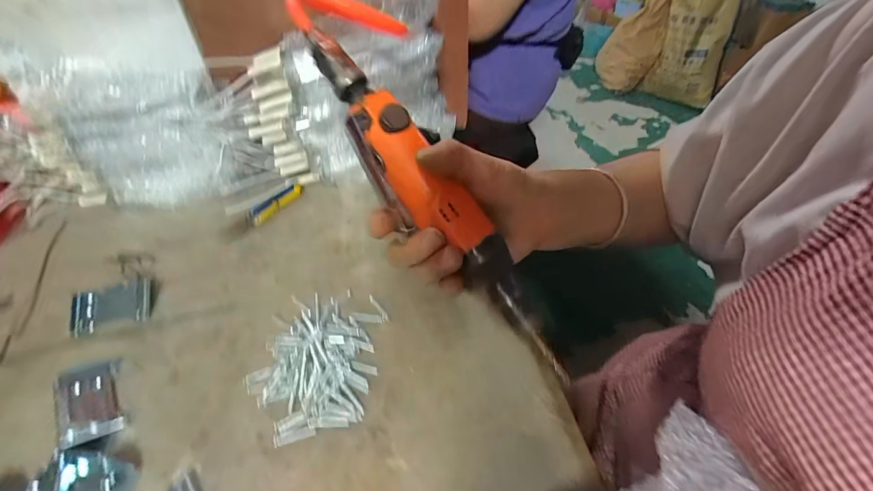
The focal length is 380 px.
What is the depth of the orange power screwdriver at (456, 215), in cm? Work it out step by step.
Opposite edges: (303, 31), (569, 384)
Actual size across the view ≈ 27.4 cm
Apparent size = √((569 - 303)² + (384 - 31)²) = 442 px
Distance from the camera = focal length × actual size / apparent size = 380 × 27.4 / 442 = 23.6 cm
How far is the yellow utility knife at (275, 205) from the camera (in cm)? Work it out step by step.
Opposite edges: (249, 220), (303, 186)
Actual size across the view ≈ 7.0 cm
Apparent size = √((303 - 249)² + (220 - 186)²) = 64 px
Distance from the camera = focal length × actual size / apparent size = 380 × 7.0 / 64 = 41.6 cm
